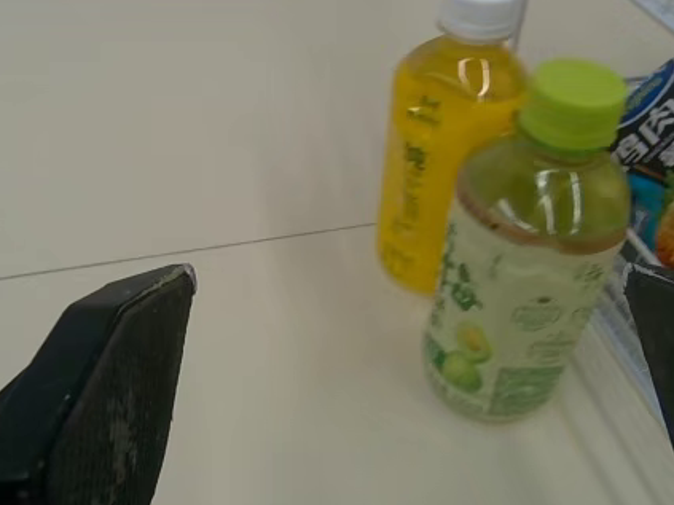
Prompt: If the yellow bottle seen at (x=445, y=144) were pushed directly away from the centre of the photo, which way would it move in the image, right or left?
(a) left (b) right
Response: (b) right

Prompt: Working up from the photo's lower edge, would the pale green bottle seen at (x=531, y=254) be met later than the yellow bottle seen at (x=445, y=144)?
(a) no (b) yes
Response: (a) no

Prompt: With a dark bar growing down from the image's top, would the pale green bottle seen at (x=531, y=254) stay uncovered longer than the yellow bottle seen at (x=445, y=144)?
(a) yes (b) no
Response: (a) yes

